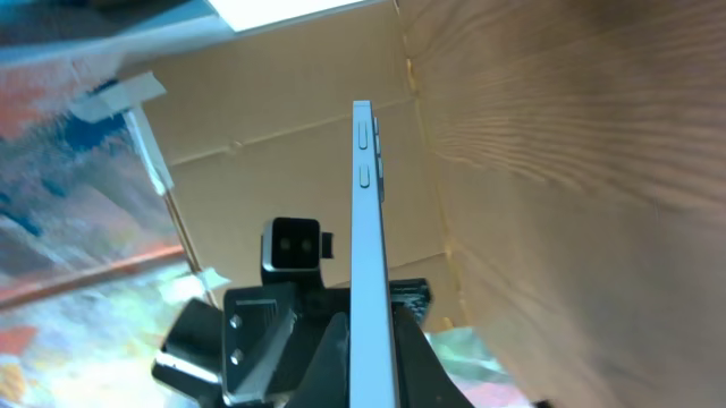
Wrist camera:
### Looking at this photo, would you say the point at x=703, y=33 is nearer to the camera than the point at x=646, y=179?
yes

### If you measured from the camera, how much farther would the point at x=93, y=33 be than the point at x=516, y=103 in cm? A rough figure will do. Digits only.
28

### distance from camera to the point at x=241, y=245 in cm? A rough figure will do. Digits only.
86

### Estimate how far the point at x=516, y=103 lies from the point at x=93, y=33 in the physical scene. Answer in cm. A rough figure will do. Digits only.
79

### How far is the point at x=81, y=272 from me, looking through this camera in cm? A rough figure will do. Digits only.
83

